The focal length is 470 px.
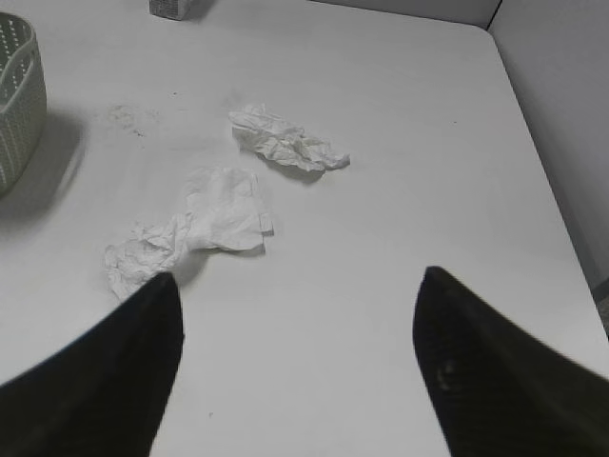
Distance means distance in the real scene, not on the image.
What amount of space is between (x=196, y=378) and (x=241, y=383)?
0.029 m

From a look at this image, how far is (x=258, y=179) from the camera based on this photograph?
0.419 m

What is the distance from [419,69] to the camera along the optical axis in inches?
22.13

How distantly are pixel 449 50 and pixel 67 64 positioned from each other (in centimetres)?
44.7

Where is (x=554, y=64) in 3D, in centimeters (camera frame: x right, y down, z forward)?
(28.5, -16.9, 54.3)

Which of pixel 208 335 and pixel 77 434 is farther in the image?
pixel 208 335

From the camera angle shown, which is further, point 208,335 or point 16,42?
point 16,42

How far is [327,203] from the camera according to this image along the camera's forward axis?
1.349 ft

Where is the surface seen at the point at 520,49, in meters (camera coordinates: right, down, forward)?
(0.277, -0.210, 0.611)

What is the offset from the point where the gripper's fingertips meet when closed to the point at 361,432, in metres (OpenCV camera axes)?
(0.036, 0.115, 0.176)

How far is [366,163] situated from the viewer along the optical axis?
1.463 ft

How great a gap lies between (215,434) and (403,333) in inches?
5.75

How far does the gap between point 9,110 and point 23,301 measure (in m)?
0.135

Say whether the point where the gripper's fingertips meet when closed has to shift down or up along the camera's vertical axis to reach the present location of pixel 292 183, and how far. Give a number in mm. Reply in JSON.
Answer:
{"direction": "up", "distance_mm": 51}

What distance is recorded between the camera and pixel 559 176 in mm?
506

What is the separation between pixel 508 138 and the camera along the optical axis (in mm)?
498

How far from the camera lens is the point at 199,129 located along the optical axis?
1.476 feet

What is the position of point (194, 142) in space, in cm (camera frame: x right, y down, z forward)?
(-10.5, -6.5, 43.8)

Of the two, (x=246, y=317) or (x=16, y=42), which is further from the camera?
(x=16, y=42)

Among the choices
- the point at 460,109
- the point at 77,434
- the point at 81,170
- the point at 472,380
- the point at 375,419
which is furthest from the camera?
the point at 460,109

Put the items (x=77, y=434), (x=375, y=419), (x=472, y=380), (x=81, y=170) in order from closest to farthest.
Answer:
(x=77, y=434)
(x=472, y=380)
(x=375, y=419)
(x=81, y=170)

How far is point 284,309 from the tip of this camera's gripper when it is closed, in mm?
228

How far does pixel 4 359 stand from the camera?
304 millimetres

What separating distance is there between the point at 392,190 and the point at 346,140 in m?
0.074

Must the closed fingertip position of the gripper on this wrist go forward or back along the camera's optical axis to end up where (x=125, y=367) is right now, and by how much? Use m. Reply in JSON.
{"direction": "back", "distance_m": 0.037}

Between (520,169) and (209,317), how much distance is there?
0.333m

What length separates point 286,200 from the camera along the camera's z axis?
0.408 meters
